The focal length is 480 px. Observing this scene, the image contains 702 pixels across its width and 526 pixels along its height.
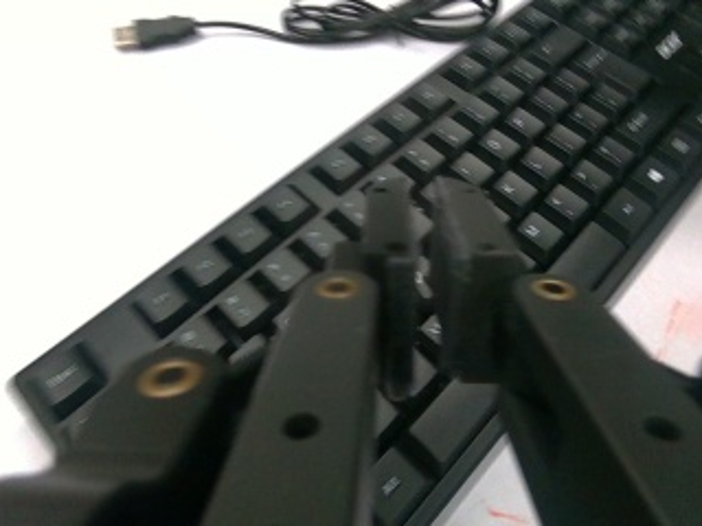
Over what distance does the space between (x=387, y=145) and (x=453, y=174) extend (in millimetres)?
30

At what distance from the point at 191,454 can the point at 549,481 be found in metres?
0.049

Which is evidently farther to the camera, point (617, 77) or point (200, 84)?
point (200, 84)

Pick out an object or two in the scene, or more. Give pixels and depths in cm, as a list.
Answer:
- keyboard (490, 154): 19.9 cm

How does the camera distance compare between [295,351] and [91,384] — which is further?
[91,384]

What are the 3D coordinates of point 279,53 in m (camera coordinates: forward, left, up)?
(0.270, 0.039, 0.117)

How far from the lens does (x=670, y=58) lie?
0.764ft

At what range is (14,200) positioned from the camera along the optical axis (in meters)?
0.222

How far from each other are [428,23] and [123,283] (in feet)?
0.705

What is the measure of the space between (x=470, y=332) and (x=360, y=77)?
0.663 feet

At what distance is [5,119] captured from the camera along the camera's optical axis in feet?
0.818

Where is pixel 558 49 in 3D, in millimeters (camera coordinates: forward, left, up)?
(230, -104, 107)

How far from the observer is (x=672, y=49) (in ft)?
0.774

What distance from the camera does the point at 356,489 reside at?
4.9 cm

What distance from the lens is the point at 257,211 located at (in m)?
0.191

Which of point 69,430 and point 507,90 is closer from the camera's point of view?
point 69,430

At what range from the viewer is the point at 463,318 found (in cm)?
9.0

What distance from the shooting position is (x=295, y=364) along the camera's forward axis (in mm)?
65
